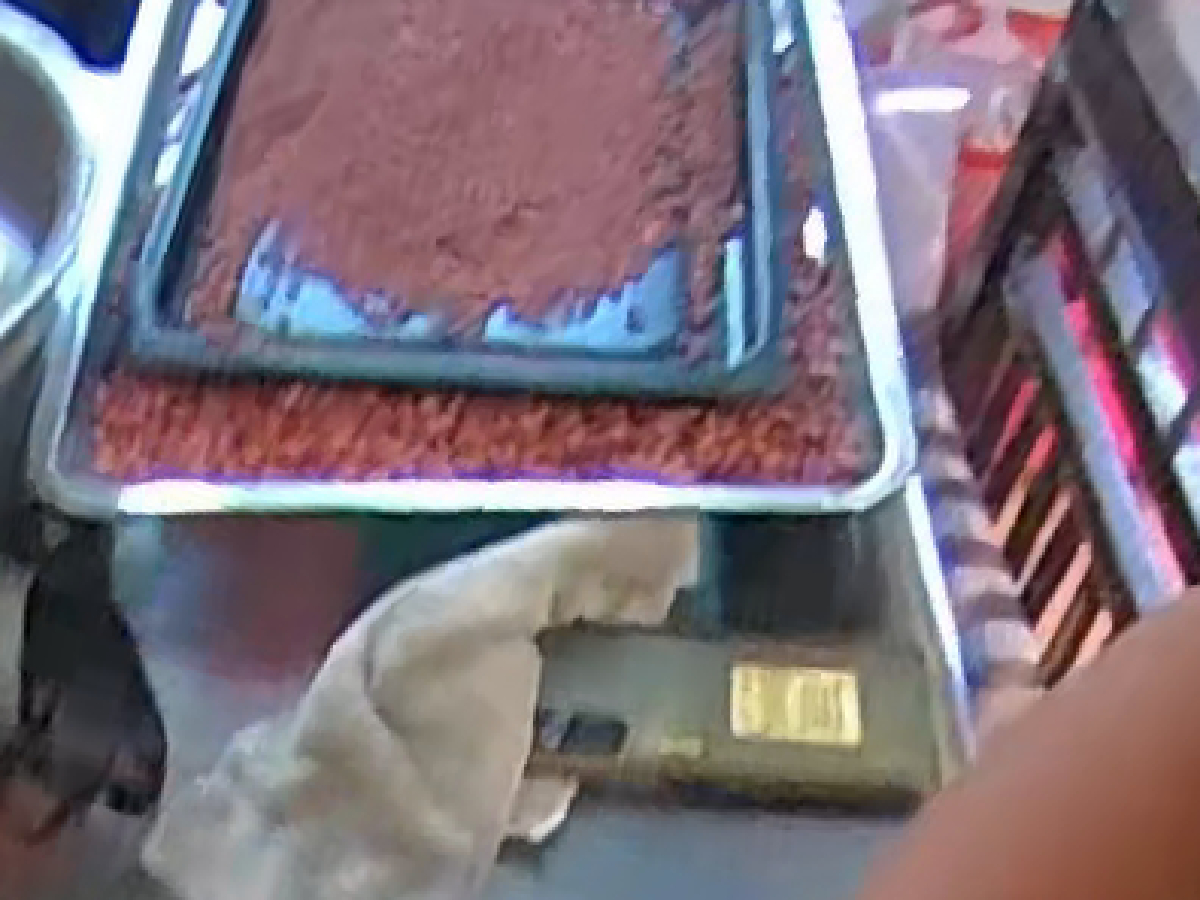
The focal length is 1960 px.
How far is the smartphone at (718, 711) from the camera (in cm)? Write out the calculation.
Edges: (539, 706), (947, 731)
Actual span across the view ≈ 15.8 cm
Span in pixels = √((947 - 539)² + (731 - 706)²) = 409 px
Depth = focal length × actual span / span in pixels = 1960 × 15.8 / 409 = 75.7 cm
